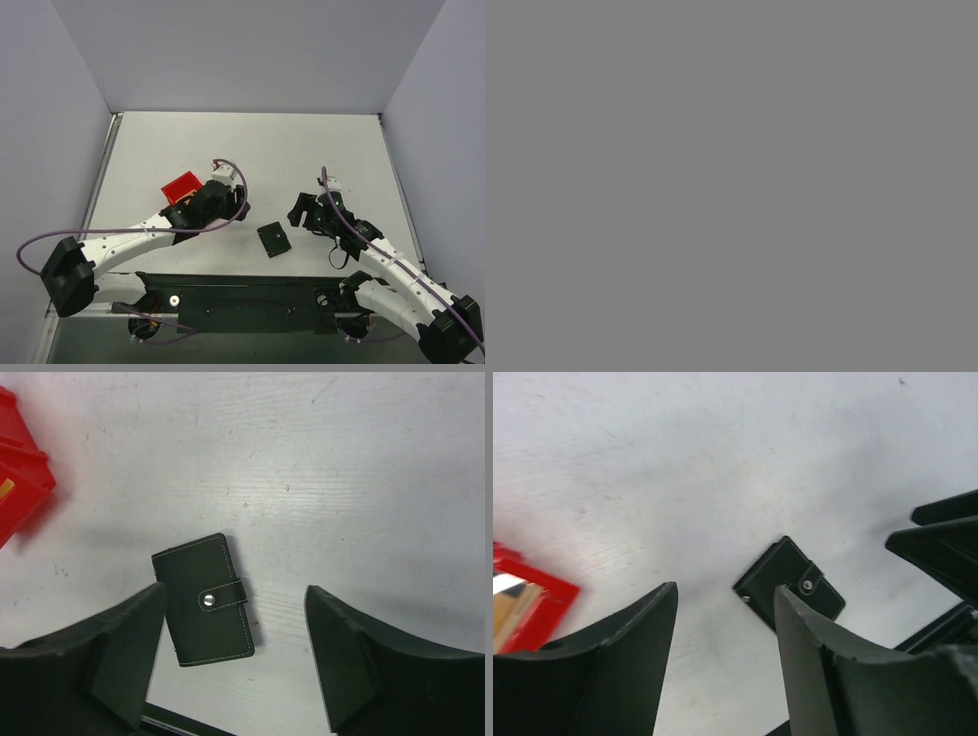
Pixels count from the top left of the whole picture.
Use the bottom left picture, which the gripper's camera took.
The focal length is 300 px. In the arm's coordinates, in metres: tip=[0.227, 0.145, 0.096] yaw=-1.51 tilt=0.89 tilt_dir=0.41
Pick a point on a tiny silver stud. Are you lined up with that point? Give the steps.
Tiny silver stud: at (208, 598)
Going straight down, the gripper lands at: (284, 570)
Offset right in the image ≈ -0.060 m
Offset up in the image ≈ -0.024 m
Image right, in the arm's axes = (cos(yaw), sin(yaw)) = (cos(-1.51), sin(-1.51)) = (0.061, -0.998)
Image up, in the arm's axes = (-sin(yaw), cos(yaw)) = (0.998, 0.061)
Move = offset right × image right + offset up × image up = -0.060 × (0.061, -0.998) + (-0.024) × (0.998, 0.061) = (-0.028, 0.058) m
Target = tip + move = (0.227, 0.145) + (-0.028, 0.058) = (0.199, 0.203) m
Length of the move = √((-0.028)² + 0.058²) = 0.064 m
Lined up (within 0.02 m)? 0.064 ≥ 0.02, so no
